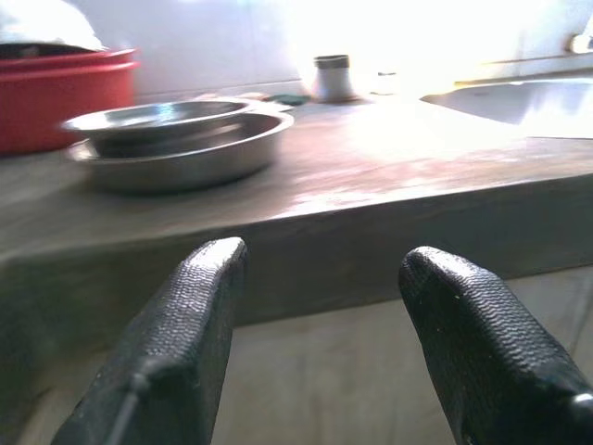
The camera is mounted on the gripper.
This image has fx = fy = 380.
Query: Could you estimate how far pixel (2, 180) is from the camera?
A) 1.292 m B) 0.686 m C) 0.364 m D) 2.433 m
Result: C
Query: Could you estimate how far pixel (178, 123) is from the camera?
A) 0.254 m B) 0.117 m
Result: A
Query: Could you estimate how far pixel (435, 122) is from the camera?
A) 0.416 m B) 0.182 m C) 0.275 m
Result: A
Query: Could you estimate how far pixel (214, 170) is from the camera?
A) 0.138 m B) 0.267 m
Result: B
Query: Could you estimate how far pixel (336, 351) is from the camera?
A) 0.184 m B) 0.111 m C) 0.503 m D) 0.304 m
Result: D
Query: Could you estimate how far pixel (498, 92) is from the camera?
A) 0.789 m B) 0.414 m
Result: A
